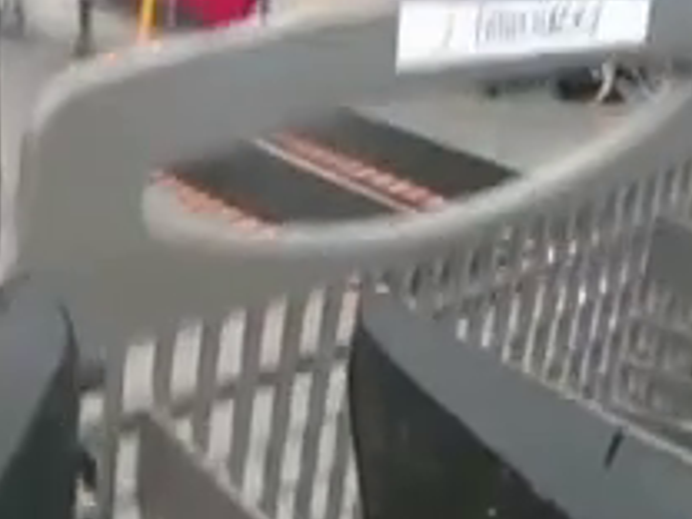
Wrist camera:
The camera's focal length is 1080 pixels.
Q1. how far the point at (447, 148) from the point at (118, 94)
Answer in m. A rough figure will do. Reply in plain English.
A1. In the real scene, the point at (447, 148) and the point at (118, 94) are separated by 3.35 m, point to point.

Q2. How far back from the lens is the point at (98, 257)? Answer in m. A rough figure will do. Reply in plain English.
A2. Seen from the camera, the point at (98, 257) lies at a depth of 0.18 m.

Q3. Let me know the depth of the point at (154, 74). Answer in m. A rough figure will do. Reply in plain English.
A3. The point at (154, 74) is at a depth of 0.18 m.

